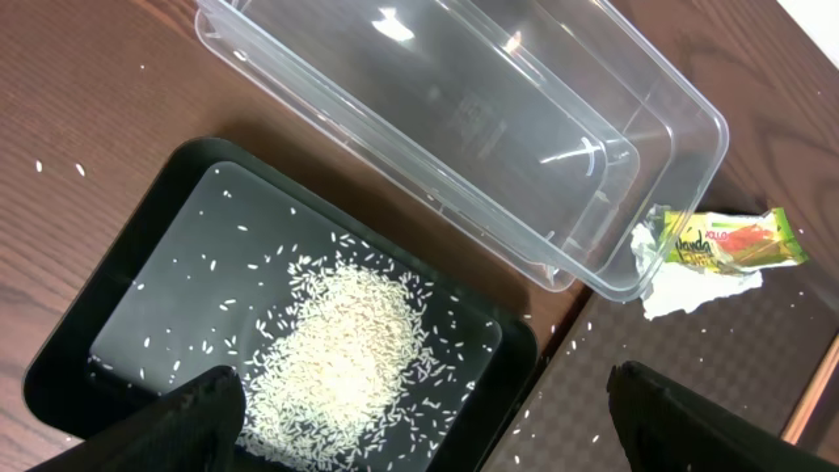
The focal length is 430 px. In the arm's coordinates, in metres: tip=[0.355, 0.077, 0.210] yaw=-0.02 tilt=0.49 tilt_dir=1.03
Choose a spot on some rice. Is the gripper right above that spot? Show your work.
Rice: pixel (348, 348)
Going straight down, the gripper lands at: (342, 273)
Error right in the image ≈ 0.004 m
Error up in the image ≈ -0.054 m
Image right, in the arm's axes = (cos(yaw), sin(yaw)) = (cos(-0.02), sin(-0.02)) = (1.000, -0.020)
Image up, in the arm's axes = (-sin(yaw), cos(yaw)) = (0.020, 1.000)
Move = error right * image right + error up * image up = 0.004 * (1.000, -0.020) + (-0.054) * (0.020, 1.000) = (0.003, -0.054) m
New position = tip + move = (0.355, 0.077) + (0.003, -0.054) = (0.358, 0.023) m
Length of the move = sqrt(0.003^2 + (-0.054)^2) = 0.054 m
Lined up (within 0.02 m)? 0.054 >= 0.02, so no
